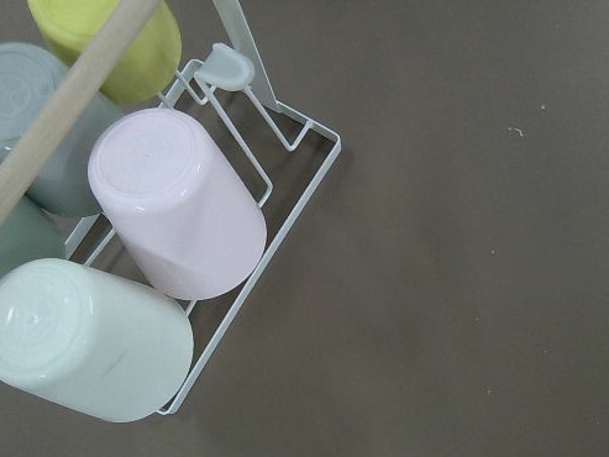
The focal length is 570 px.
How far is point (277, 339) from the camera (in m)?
0.40
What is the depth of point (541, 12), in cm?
43.3
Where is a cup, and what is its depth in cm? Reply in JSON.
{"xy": [79, 336], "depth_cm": 24.1}
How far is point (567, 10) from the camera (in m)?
0.43
